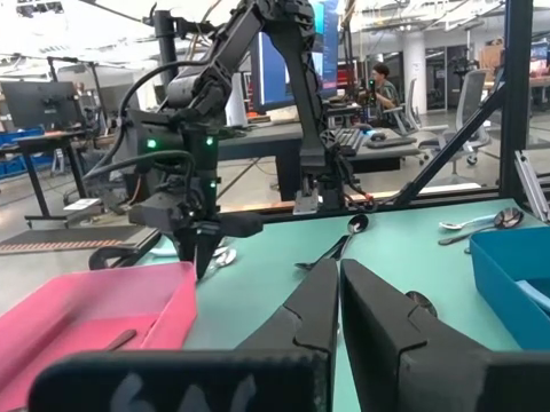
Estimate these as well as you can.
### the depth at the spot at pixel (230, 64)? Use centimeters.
Looking through the camera, the spot at pixel (230, 64) is about 51.9 cm away.

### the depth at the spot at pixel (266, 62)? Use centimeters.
Looking through the camera, the spot at pixel (266, 62) is about 102.0 cm away.

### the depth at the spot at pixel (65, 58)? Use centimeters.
Looking through the camera, the spot at pixel (65, 58) is about 452.6 cm away.

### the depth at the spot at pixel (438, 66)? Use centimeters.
Looking through the camera, the spot at pixel (438, 66) is about 436.6 cm away.

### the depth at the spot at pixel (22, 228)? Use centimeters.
Looking through the camera, the spot at pixel (22, 228) is about 417.0 cm away.

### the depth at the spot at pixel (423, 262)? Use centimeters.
Looking through the camera, the spot at pixel (423, 262) is about 52.9 cm away.

